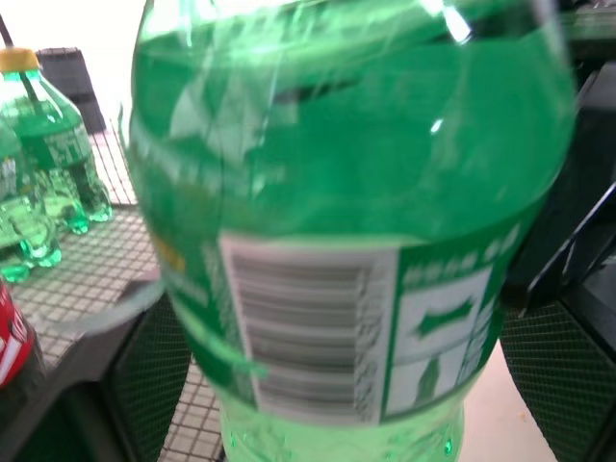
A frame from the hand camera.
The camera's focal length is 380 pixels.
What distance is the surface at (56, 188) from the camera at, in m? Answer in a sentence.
The surface at (56, 188) sits 0.334m from the camera.
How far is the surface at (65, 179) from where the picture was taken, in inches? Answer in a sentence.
In this image, the depth of the surface at (65, 179) is roughly 13.3in.
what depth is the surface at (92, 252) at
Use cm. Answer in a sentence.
From where the picture was taken, the surface at (92, 252) is about 34.3cm away.
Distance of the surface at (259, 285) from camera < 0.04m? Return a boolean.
false
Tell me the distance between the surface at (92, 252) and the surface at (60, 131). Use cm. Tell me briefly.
Straight-line distance, the surface at (92, 252) to the surface at (60, 131): 10.8cm.
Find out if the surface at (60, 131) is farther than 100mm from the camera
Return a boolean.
true
